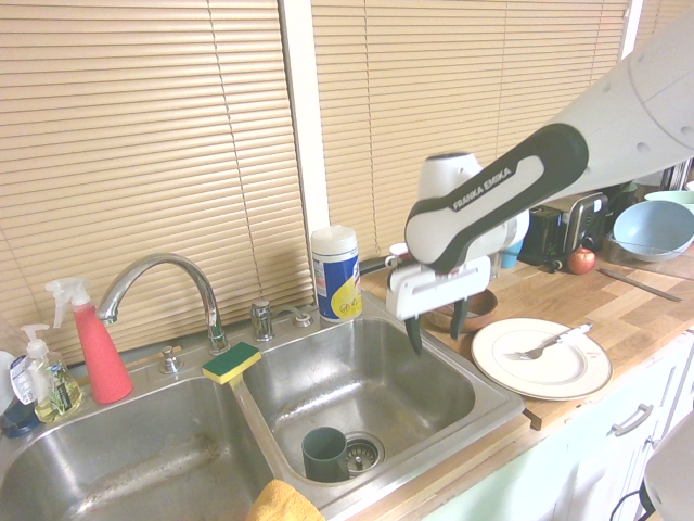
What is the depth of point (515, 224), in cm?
56.8
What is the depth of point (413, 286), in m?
0.69
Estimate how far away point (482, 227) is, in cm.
48.3
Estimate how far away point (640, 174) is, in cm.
40.6
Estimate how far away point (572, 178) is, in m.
0.41
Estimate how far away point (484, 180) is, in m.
0.47
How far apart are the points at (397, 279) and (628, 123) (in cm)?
38.1
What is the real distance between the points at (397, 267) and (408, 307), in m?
0.07
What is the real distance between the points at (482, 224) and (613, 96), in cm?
16.8
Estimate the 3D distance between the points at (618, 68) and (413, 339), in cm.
49.9
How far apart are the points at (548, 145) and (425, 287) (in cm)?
33.8
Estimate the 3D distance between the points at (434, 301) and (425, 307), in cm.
1.9
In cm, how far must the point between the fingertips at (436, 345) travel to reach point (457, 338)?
4.2
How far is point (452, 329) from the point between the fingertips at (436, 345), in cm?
4.5
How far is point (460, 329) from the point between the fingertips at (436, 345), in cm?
5.3
